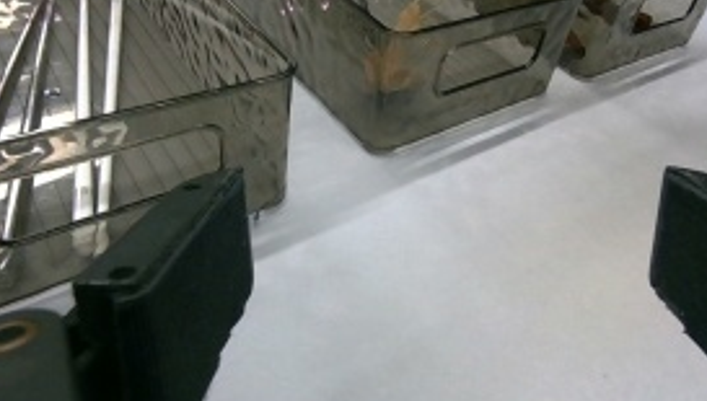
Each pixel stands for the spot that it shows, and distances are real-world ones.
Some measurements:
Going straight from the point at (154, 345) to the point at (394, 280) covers 19cm.
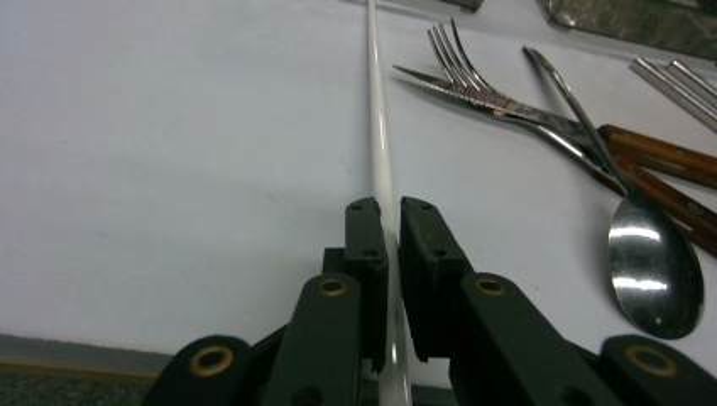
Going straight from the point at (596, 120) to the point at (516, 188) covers 9cm.
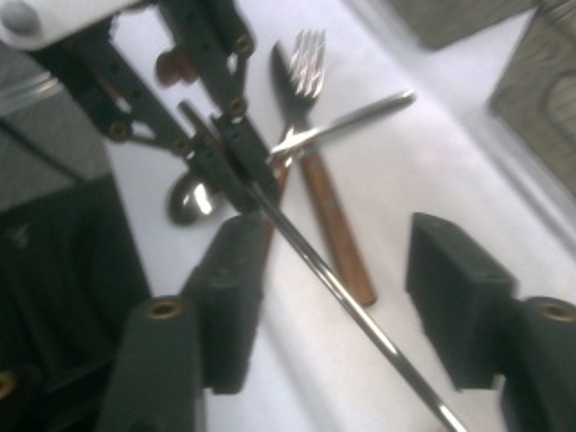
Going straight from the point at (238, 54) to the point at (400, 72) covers 17cm.
